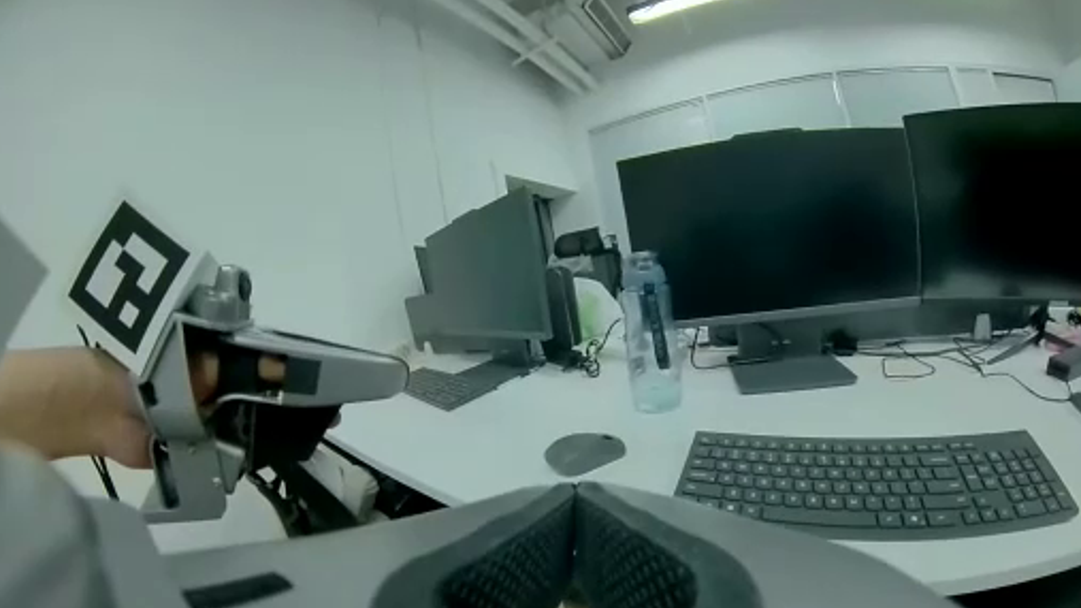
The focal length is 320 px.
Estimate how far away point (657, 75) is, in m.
2.50
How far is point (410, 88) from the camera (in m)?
1.52
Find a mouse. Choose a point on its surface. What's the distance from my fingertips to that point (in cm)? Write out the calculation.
Where the fingertips would meet: at (560, 480), depth ≈ 10.7 cm
Mouse: at (585, 455), depth ≈ 41.5 cm
Forward = object depth - fingertip depth = 41.5 - 10.7 = 30.8 cm
Right of the fingertips ≈ 1.4 cm
Down from the fingertips ≈ 11.7 cm
Total distance = sqrt(forward^2 + right^2 + down^2) = sqrt(30.8^2 + 1.4^2 + 11.7^2) = 33.0 cm
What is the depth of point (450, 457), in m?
0.47
